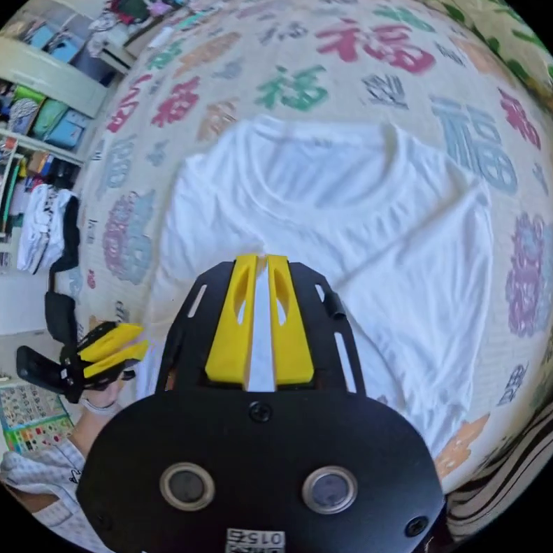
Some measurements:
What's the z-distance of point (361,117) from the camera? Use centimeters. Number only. 17.5
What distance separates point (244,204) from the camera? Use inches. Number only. 8.6
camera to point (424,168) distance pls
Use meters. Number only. 0.161
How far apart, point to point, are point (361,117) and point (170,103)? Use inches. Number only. 14.5
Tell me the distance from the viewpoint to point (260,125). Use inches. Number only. 8.2
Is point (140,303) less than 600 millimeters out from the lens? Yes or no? Yes.
